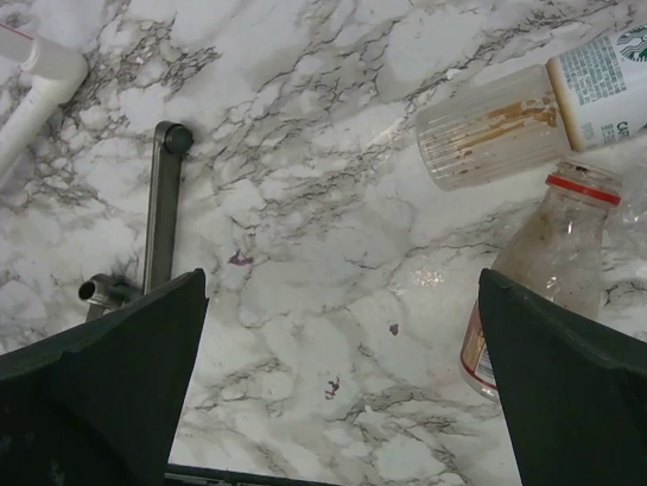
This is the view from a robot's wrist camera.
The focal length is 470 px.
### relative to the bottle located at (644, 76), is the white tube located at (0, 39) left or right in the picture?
left

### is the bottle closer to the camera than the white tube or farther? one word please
closer

